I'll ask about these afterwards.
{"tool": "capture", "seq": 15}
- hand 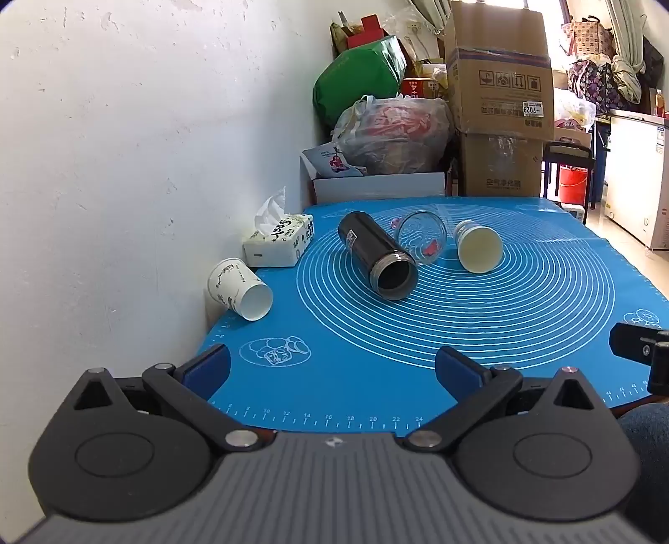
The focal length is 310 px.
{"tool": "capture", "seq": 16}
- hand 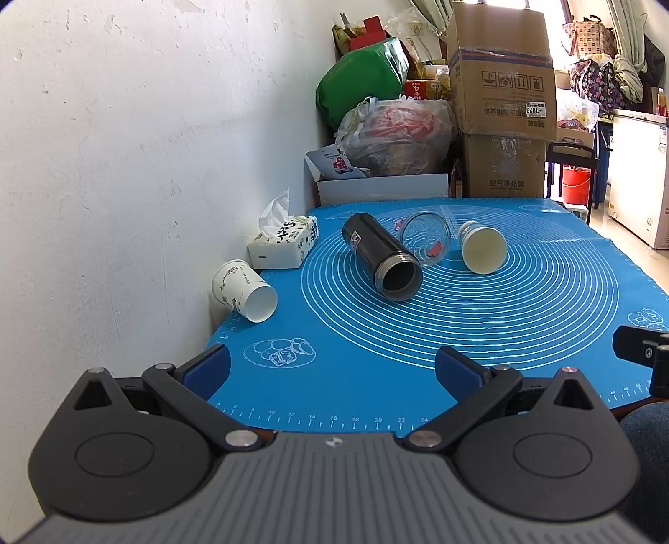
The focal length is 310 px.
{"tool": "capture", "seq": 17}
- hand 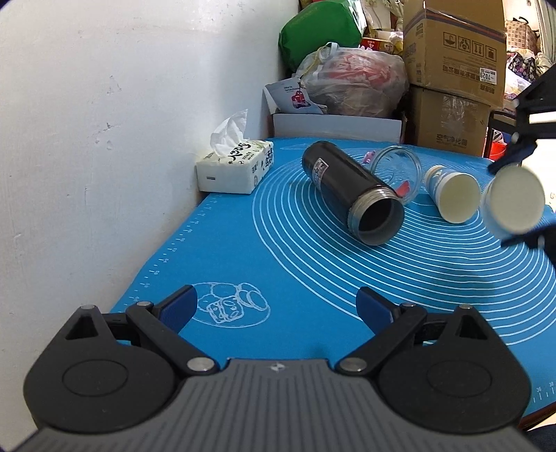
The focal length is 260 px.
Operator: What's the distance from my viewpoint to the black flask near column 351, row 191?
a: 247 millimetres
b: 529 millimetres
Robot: a
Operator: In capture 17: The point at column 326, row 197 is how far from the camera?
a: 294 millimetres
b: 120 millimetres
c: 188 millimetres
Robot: a
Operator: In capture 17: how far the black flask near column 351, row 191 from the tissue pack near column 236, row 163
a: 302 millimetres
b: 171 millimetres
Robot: b
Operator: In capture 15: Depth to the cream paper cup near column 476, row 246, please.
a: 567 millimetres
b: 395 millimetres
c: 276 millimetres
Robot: b
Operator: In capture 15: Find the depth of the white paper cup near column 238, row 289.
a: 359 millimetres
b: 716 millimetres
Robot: a
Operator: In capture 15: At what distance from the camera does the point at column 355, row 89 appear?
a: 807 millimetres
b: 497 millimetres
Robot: a
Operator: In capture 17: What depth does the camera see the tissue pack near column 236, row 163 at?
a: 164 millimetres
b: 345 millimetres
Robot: b
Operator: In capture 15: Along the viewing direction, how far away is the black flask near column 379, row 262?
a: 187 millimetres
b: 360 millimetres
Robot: b
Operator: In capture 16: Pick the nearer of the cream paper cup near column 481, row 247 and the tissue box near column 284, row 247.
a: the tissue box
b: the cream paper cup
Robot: b
